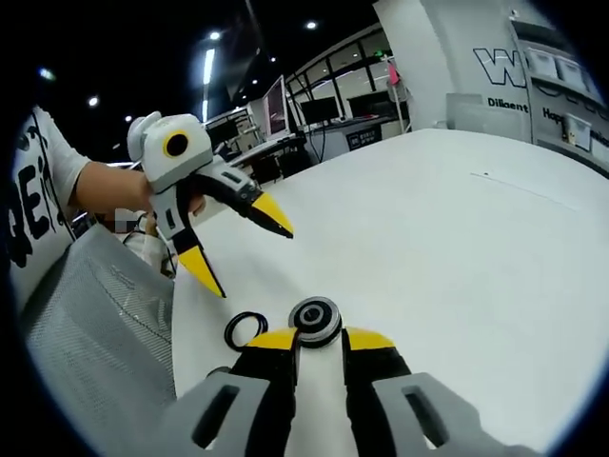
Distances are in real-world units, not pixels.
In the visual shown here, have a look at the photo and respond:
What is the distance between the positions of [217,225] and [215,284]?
1.158 ft

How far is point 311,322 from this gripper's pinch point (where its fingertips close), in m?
0.02

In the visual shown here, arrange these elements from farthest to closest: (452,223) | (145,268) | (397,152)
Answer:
(397,152), (145,268), (452,223)

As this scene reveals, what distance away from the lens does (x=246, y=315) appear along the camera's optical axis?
190mm

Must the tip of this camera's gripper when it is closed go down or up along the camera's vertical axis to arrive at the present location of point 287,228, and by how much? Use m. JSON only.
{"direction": "up", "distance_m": 0.066}

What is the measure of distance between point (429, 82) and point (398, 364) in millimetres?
2663

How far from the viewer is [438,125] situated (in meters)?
1.56

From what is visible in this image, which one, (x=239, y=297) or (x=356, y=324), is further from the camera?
(x=239, y=297)

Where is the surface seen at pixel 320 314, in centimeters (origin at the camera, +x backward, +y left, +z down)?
(-14.7, -0.5, 6.2)

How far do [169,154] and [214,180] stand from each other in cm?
5.7

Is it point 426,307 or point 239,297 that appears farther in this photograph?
point 239,297

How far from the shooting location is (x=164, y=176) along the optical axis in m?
0.15

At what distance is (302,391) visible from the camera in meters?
0.11

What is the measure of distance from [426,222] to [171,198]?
11.64 inches

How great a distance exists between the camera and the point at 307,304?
16.1cm

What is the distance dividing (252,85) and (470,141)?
16.595 feet

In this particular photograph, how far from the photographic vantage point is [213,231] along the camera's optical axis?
16.46 inches

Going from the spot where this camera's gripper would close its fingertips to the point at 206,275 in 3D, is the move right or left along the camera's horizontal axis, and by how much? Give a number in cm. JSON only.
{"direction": "left", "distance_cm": 8.9}

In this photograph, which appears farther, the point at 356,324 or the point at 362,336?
the point at 356,324

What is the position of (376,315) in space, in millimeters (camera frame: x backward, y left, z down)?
(-152, -52, 68)

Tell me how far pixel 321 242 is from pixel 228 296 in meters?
0.14

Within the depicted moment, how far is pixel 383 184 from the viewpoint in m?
0.37

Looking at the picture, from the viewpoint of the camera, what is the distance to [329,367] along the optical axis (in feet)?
0.41

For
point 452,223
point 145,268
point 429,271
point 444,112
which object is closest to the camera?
point 429,271

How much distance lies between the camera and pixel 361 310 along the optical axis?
0.527 ft

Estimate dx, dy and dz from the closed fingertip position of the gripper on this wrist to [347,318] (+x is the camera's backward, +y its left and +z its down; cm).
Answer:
(-3.3, -2.5, 1.0)

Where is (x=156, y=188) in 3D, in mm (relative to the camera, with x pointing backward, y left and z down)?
(-151, 156, -45)
